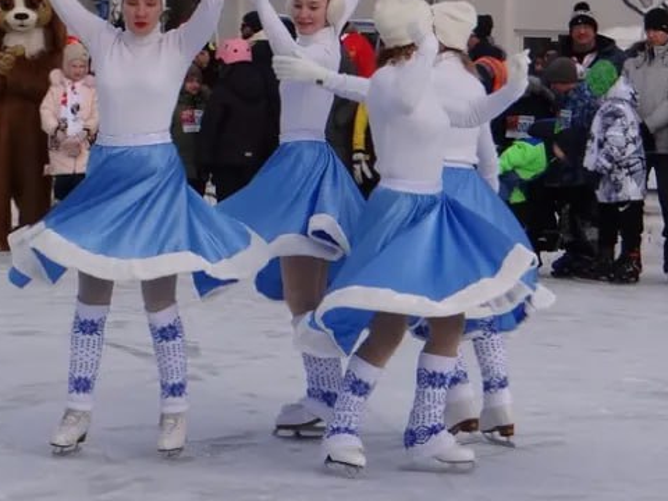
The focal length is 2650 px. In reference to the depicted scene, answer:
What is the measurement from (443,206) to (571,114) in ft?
25.4

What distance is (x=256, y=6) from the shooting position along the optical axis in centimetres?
959

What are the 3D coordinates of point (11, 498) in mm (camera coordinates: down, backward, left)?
(794, -8484, 1030)

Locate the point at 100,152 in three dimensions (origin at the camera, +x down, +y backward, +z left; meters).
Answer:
(-0.34, -9.23, 0.81)

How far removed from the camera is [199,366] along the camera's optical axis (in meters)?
12.0

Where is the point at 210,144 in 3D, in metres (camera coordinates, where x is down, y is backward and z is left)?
(-0.69, -17.20, 0.80)

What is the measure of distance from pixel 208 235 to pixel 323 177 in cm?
68

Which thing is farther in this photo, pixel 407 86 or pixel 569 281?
pixel 569 281

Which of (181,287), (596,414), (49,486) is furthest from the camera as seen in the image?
(181,287)

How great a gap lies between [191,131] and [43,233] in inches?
434

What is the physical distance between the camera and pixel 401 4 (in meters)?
9.13

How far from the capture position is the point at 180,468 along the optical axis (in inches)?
361

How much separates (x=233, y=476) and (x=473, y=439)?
1251mm

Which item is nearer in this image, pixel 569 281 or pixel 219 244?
pixel 219 244

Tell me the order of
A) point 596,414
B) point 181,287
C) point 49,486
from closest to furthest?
point 49,486, point 596,414, point 181,287

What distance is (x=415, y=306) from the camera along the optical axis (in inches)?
342

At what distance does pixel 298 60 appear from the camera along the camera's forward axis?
9063mm

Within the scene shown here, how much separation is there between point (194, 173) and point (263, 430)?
355 inches

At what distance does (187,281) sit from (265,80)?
1.95 metres

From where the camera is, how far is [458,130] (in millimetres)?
9320

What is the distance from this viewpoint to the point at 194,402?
10843mm

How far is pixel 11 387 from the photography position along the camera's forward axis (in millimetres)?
11090
